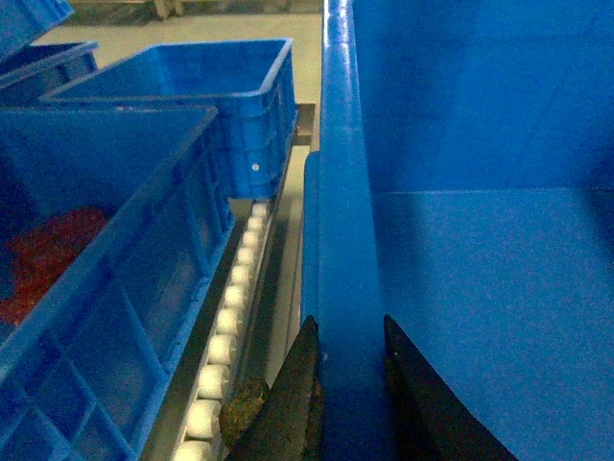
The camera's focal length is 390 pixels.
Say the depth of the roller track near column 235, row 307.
approximately 44.2 cm
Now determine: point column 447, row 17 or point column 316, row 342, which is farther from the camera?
point column 447, row 17
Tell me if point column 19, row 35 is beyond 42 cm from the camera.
yes
